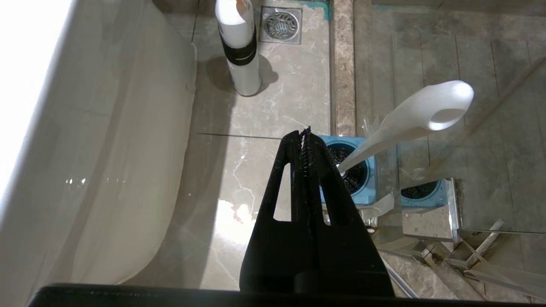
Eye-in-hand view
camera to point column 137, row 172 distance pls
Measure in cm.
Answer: 39.5 cm
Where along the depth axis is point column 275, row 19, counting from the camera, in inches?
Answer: 26.6 in
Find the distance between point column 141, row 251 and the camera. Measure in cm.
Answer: 46.1 cm
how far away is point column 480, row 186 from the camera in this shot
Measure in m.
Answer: 0.560 m
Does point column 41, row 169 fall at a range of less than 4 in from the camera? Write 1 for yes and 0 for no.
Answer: 0
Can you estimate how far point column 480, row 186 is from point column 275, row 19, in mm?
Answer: 591 mm
